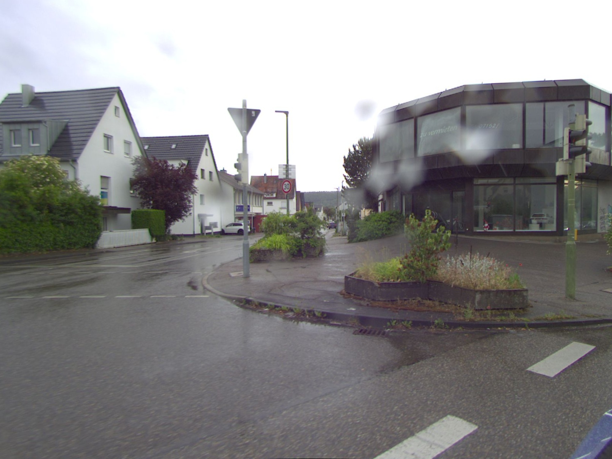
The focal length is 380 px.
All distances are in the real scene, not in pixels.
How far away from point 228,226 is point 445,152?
36.1 metres

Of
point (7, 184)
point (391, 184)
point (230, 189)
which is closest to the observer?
point (7, 184)

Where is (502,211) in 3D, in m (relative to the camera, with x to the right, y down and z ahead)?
(17.47, -1.57, 33.46)

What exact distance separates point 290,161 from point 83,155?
1620 centimetres

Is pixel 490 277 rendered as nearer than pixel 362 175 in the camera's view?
Yes

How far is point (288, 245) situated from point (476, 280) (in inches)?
301

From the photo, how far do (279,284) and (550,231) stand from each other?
1661 centimetres

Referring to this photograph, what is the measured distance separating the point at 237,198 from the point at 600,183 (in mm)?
43894

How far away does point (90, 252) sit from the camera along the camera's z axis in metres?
19.4

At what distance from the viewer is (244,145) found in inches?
373

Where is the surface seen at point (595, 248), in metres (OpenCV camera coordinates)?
(12.29, 0.76, 15.94)

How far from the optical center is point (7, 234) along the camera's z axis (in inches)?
647

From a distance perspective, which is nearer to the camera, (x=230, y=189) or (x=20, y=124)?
(x=20, y=124)

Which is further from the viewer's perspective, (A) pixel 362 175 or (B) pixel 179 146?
(B) pixel 179 146

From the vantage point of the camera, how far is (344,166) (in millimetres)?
32473

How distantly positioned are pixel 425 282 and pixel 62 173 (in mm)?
21750

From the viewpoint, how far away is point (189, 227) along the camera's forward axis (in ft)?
133

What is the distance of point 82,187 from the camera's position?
25.0 metres

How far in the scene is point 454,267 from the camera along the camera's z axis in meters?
6.36

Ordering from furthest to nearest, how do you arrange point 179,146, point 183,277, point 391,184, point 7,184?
1. point 179,146
2. point 391,184
3. point 7,184
4. point 183,277

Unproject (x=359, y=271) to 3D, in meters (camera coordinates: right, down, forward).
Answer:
(1.06, 0.79, 7.43)

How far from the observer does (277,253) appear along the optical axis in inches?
503

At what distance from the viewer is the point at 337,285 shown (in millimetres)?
7993
